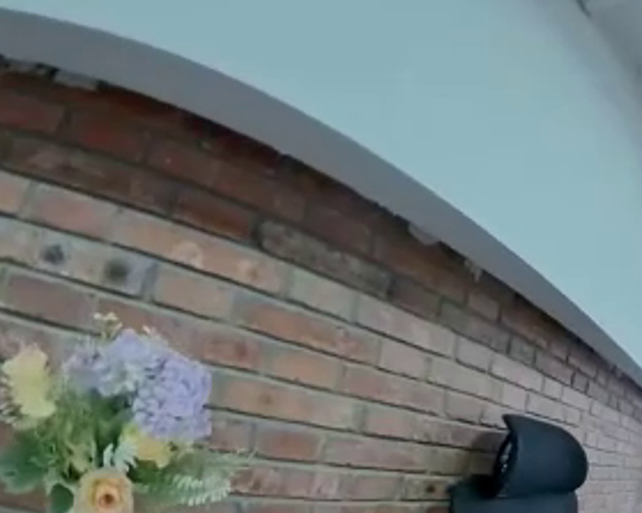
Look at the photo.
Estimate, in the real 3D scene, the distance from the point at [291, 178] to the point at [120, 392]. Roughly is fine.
About 407 millimeters.
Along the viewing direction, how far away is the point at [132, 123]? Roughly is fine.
About 484 millimeters.
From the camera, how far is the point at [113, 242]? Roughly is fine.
About 439 millimeters.
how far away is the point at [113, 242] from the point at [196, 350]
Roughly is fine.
About 176 millimeters.
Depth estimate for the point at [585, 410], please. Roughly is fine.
About 844 millimeters.
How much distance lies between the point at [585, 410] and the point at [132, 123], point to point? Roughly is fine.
About 1336 millimeters.
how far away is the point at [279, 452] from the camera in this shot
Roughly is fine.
About 449 millimeters.
